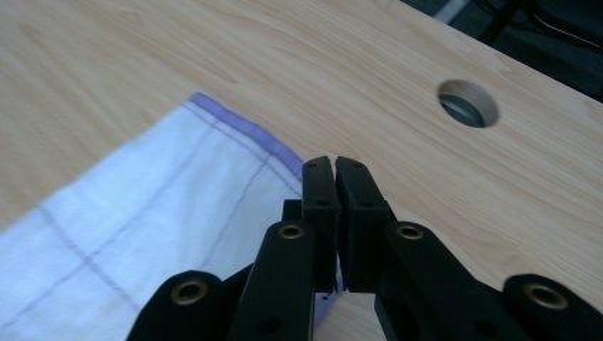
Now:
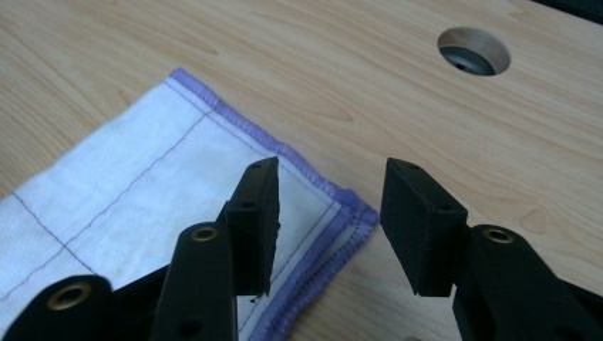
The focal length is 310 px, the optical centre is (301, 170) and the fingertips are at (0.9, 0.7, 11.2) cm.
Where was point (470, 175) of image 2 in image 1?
[460, 220]
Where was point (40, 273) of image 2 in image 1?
[64, 285]
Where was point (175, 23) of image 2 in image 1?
[198, 49]
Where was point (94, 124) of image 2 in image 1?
[117, 141]
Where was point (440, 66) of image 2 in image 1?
[438, 114]
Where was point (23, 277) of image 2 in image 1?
[46, 289]
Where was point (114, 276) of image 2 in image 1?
[134, 291]
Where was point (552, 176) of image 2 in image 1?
[530, 226]
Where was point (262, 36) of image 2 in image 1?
[279, 70]
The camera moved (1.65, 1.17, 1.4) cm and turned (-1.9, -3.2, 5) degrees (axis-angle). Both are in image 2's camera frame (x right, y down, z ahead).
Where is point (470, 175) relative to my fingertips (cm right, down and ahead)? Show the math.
Match in image 1: (460, 220)
Lens distortion: small
Corrected for the turn = (460, 220) rotated by (1.9, 3.2, -5) degrees = (485, 196)
Disparity in y = 196 - 175 = 21 px
Pixels from centre = 196 - 170 = 26 px
Depth = (focal length * move down - pixels from centre * move ahead) / disparity = (310 * 1.17 - 26 * 1.4) / 21 = (362.7 - 36.4) / 21 = 326.3 / 21 = 15.5 cm
Right of the camera = (x - centre x) * depth / focal length = (470 - 301) * 15.5 / 310 = 8.4 cm
Down from the camera = (y - centre y) * depth / focal length = (175 - 170) * 15.5 / 310 = 0.2 cm
From the fingertips = (right, down, depth) - fingertips = (8.4, 0.2, 15.5) - (0.9, 0.7, 11.2) = (7.5, -0.5, 4.3) cm
Between the fingers? no
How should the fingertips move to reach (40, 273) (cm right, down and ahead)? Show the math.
Match in image 1: (64, 285)
Lens distortion: small
Corrected for the turn = (64, 285) rotated by (1.9, 3.2, -5) degrees = (103, 288)
Disparity in x = 103 - 40 = 63 px
Pixels from centre = 103 - 301 = -198 px
Depth = (focal length * move right - pixels from centre * move ahead) / disparity = (310 * 1.65 - (-198) * 1.4) / 63 = (511.5 - (-277.2)) / 63 = 788.7 / 63 = 12.5 cm
Right of the camera = (x - centre x) * depth / focal length = (40 - 301) * 12.5 / 310 = -10.5 cm
Down from the camera = (y - centre y) * depth / focal length = (273 - 170) * 12.5 / 310 = 4.2 cm
From the fingertips = (right, down, depth) - fingertips = (-10.5, 4.2, 12.5) - (0.9, 0.7, 11.2) = (-11.4, 3.5, 1.3) cm
Between the fingers? no
